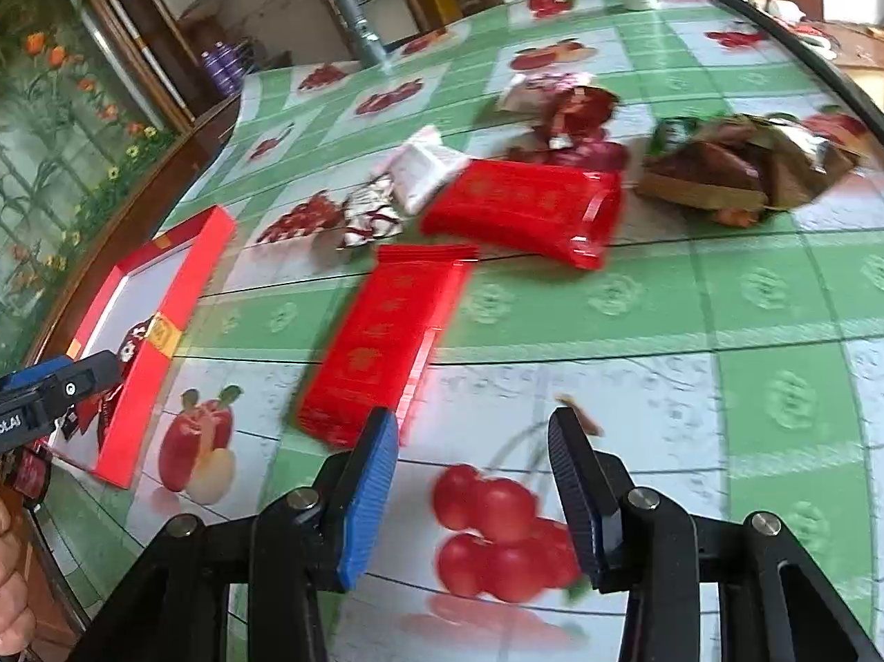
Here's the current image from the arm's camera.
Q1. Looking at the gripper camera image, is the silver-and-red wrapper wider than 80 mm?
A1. no

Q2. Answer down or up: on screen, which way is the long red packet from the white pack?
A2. down

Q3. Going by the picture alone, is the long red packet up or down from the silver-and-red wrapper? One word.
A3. down

